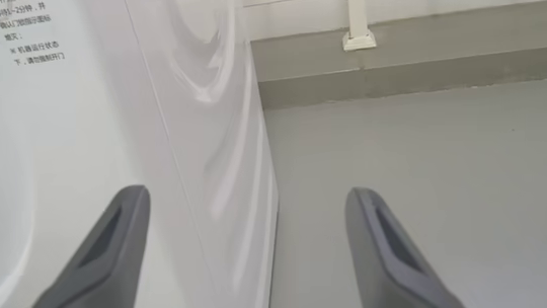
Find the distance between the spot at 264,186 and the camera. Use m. 0.727 m
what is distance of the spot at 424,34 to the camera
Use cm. 120.9 cm
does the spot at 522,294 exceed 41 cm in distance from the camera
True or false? true
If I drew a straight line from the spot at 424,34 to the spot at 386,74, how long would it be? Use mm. 190 mm
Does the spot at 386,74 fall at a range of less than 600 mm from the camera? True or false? false
